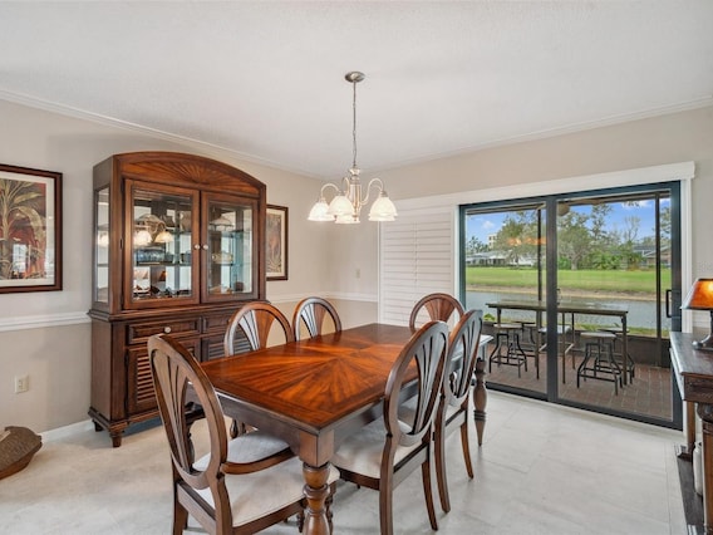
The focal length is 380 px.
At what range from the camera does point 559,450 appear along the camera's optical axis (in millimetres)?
2722

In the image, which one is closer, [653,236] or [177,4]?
[177,4]

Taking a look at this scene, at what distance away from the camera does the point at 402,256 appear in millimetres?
4363

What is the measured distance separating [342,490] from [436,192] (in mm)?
2995

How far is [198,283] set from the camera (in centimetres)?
315

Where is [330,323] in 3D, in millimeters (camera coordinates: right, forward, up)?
(-344, 4962, -731)

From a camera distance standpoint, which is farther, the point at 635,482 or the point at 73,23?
the point at 635,482

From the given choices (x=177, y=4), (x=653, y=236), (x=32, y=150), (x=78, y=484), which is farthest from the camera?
(x=653, y=236)

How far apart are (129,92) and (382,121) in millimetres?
1854

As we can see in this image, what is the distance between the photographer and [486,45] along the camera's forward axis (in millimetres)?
2068

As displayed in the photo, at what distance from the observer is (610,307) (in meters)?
3.36

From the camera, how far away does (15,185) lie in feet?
8.37

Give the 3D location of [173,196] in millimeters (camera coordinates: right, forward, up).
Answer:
(-1480, 3008, 574)

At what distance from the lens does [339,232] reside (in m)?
4.98

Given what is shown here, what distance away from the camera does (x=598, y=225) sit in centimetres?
336

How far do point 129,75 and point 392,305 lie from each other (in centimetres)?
326

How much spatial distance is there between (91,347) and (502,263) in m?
3.73

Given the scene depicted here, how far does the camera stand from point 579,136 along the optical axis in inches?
130

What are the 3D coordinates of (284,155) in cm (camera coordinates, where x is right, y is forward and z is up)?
(-78, 402, 120)

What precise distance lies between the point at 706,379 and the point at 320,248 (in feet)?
12.8

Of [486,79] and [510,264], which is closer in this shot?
[486,79]

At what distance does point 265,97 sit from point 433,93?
1.17 meters

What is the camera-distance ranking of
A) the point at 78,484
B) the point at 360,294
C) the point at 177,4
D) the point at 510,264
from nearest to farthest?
the point at 177,4
the point at 78,484
the point at 510,264
the point at 360,294
